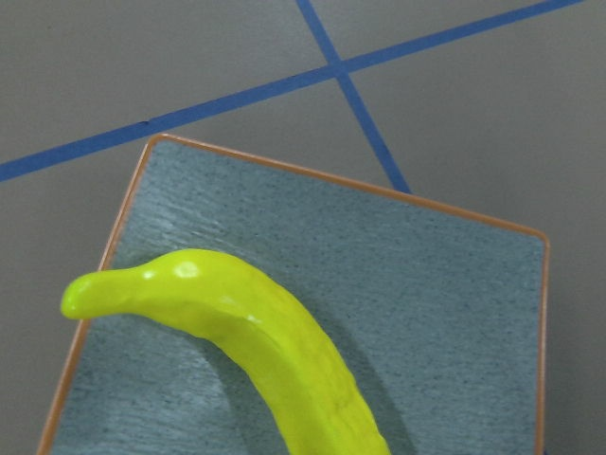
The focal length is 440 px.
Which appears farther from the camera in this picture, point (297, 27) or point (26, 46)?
point (297, 27)

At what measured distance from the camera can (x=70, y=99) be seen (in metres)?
0.261

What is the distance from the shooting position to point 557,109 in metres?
0.341

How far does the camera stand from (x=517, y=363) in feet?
0.691

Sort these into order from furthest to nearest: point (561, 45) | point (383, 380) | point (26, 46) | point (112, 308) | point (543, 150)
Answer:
point (561, 45)
point (543, 150)
point (26, 46)
point (383, 380)
point (112, 308)

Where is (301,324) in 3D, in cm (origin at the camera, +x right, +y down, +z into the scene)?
(-0.1, 3.8, 17.4)

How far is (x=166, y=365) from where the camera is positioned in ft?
0.589

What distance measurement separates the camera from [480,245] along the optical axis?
22.2 centimetres

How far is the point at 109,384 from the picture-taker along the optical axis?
0.173 m

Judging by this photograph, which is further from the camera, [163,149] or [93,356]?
[163,149]

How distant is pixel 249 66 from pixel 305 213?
136mm

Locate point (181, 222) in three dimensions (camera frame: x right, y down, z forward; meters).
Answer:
(-0.054, -0.003, 0.195)

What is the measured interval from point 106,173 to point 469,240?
203mm

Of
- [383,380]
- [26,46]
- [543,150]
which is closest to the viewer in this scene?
[383,380]

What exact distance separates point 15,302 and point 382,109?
0.250 m

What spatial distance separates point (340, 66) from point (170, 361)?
0.226m

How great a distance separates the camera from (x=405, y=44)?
12.81 inches

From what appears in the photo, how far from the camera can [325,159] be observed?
28.6cm

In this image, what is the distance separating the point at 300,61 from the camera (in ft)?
0.990

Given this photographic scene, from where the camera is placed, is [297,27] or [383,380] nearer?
[383,380]

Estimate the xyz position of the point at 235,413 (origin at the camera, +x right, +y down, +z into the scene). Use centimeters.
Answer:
(-2.8, 7.6, 18.2)

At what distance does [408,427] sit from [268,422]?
62mm

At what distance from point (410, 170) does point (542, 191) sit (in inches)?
4.04
